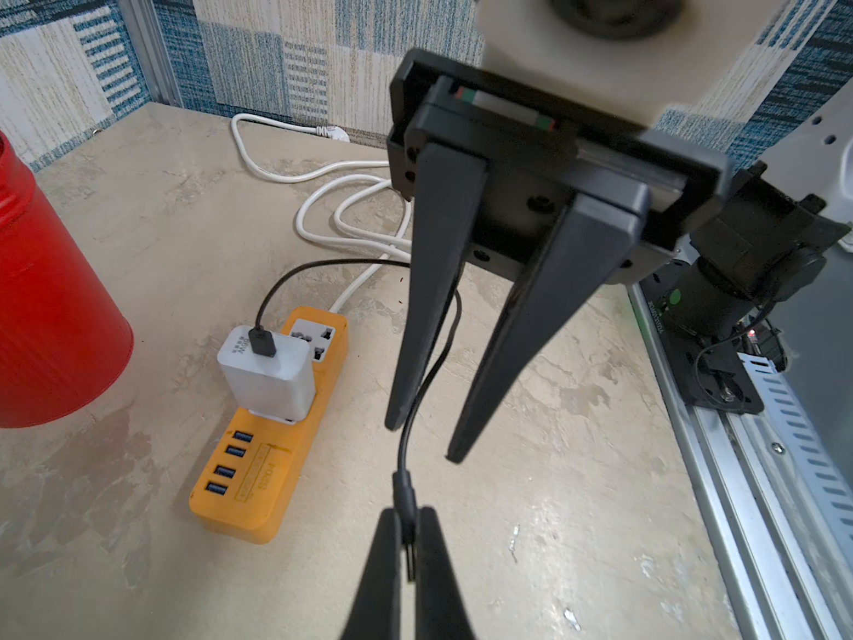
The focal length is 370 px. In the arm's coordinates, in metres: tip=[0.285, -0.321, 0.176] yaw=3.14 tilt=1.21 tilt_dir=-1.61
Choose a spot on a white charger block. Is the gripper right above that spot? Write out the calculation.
White charger block: pixel (270, 382)
Going straight down, the gripper lands at: (391, 610)
Offset right in the picture ≈ -0.077 m
Offset up in the picture ≈ 0.095 m
Picture right, in the arm's axes = (cos(yaw), sin(yaw)) = (cos(3.14), sin(3.14)) = (-1.000, 0.002)
Picture up, in the arm's axes = (-sin(yaw), cos(yaw)) = (-0.002, -1.000)
Move = offset right × picture right + offset up × picture up = -0.077 × (-1.000, 0.002) + 0.095 × (-0.002, -1.000) = (0.077, -0.095) m
Target = tip + move = (0.285, -0.321) + (0.077, -0.095) = (0.362, -0.416) m
Distance to move = √(0.077² + (-0.095)²) = 0.122 m
Lined up (within 0.02 m)? 0.122 ≥ 0.02, so no
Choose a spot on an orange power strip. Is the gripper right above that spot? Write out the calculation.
Orange power strip: pixel (248, 481)
Going straight down, the gripper lands at: (391, 610)
Offset right in the picture ≈ -0.089 m
Offset up in the picture ≈ 0.056 m
Picture right, in the arm's axes = (cos(yaw), sin(yaw)) = (cos(3.14), sin(3.14)) = (-1.000, 0.002)
Picture up, in the arm's axes = (-sin(yaw), cos(yaw)) = (-0.002, -1.000)
Move = offset right × picture right + offset up × picture up = -0.089 × (-1.000, 0.002) + 0.056 × (-0.002, -1.000) = (0.089, -0.056) m
Target = tip + move = (0.285, -0.321) + (0.089, -0.056) = (0.374, -0.377) m
Distance to move = √(0.089² + (-0.056)²) = 0.105 m
Lined up (within 0.02 m)? 0.105 ≥ 0.02, so no
